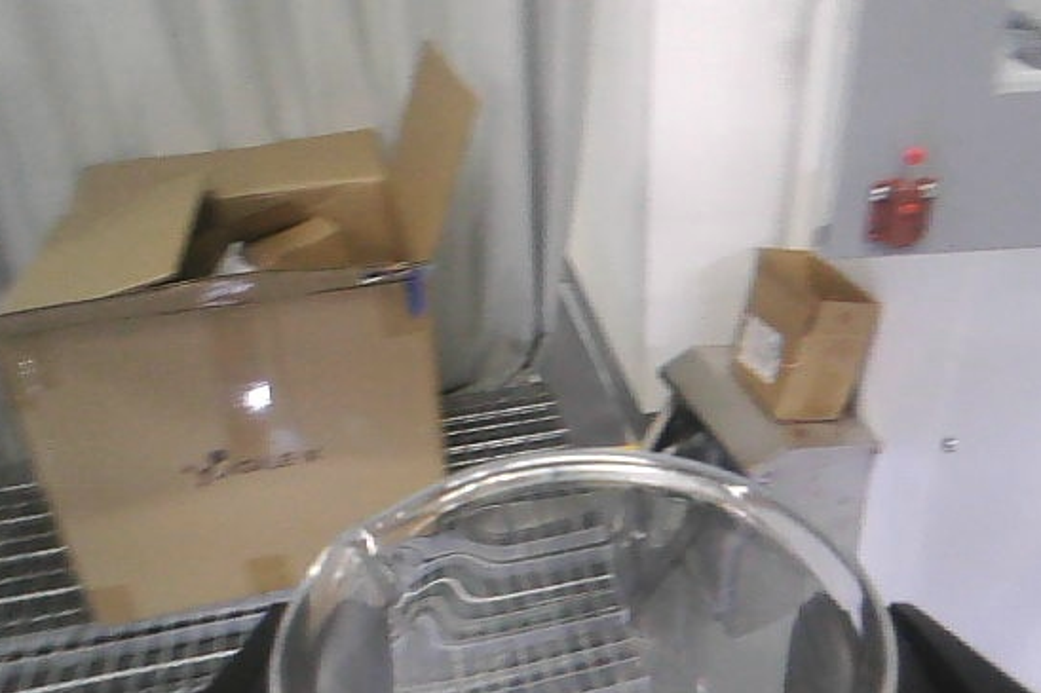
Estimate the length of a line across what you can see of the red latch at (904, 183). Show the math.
Physical span ≈ 5.5 cm
Edges: (888, 244), (915, 147)
Span in the image = √((915 − 888)² + (244 − 147)²) = 101 px
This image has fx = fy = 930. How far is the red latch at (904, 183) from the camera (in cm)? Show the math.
Distance from the camera = focal length × physical span ÷ span in the image = 930 × 5.5 ÷ 101 = 50.6 cm
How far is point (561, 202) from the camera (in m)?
1.74
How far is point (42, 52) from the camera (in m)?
1.50
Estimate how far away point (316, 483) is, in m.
1.29
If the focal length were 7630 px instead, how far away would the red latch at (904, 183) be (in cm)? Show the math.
Distance from the camera = focal length × physical span ÷ span in the image = 7630 × 5.5 ÷ 101 = 415.5 cm
